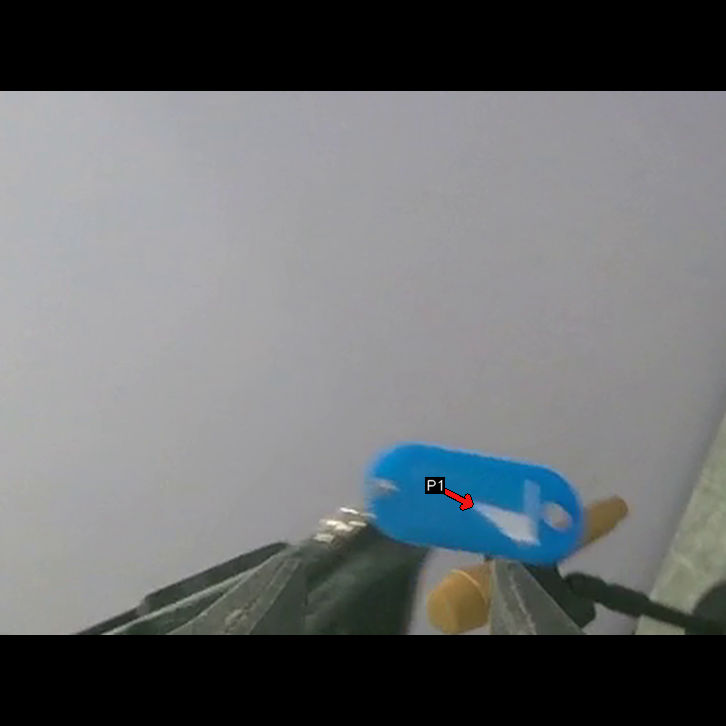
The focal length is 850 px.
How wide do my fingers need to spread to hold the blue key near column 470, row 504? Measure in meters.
0.020 m
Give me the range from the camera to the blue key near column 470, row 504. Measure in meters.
Approximately 0.174 m.
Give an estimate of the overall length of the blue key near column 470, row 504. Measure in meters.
I'd put the blue key near column 470, row 504 at 0.047 m.
